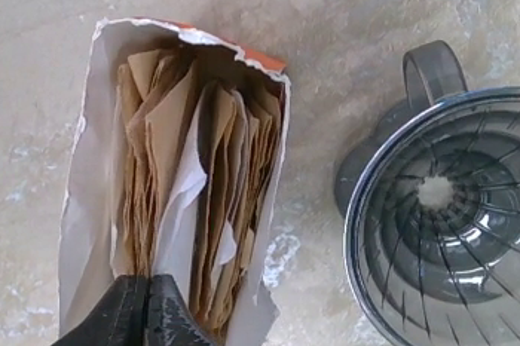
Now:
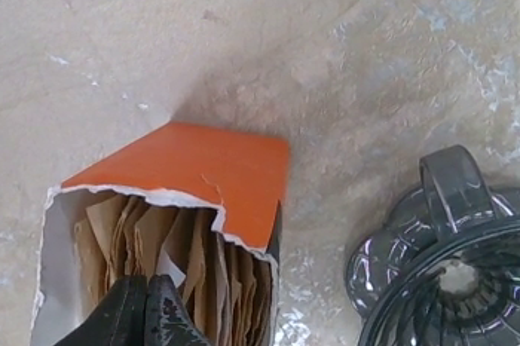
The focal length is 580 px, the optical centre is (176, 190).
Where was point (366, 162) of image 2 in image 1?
[355, 83]
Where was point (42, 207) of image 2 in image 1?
[56, 123]
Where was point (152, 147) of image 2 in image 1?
hidden
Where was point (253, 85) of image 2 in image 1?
[255, 10]
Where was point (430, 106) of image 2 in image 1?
[412, 32]
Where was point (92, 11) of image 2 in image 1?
out of view
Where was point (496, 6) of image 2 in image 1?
out of view
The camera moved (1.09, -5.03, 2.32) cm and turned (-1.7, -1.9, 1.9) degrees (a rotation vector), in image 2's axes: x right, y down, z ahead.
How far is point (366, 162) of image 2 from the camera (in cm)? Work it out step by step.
Match in image 1: (355, 83)
Lens distortion: small
Without the rotation = (355, 83) rotated by (1.7, 1.9, -1.9) degrees = (373, 58)
Shift in y = 58 − 162 = -104 px
Pixels from centre = 58 − 190 = -132 px
Depth = (focal length × move down − pixels from centre × move ahead) ÷ shift = (580 × (-5.03) − (-132) × 2.32) ÷ (-104) = (-2917.4 − (-306.24)) ÷ (-104) = -2611.16 ÷ (-104) = 25.1 cm
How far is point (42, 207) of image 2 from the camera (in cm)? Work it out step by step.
Match in image 1: (56, 123)
Lens distortion: small
Without the rotation = (56, 123) rotated by (1.7, 1.9, -1.9) degrees = (73, 110)
Shift in y = 110 − 207 = -97 px
Pixels from centre = 110 − 190 = -80 px
Depth = (focal length × move down − pixels from centre × move ahead) ÷ shift = (580 × (-5.03) − (-80) × 2.32) ÷ (-97) = (-2917.4 − (-185.6)) ÷ (-97) = -2731.8 ÷ (-97) = 28.2 cm
